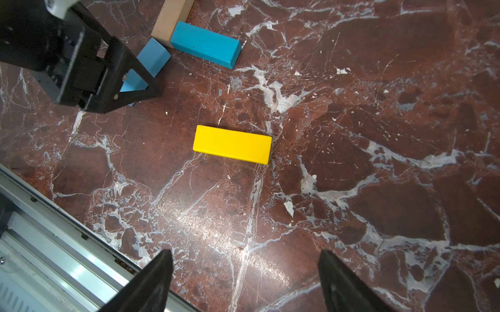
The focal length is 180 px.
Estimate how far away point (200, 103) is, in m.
0.23
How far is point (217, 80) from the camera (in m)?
0.23
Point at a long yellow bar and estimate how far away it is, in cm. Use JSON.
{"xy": [232, 144], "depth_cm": 20.4}
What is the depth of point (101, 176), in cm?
24.5
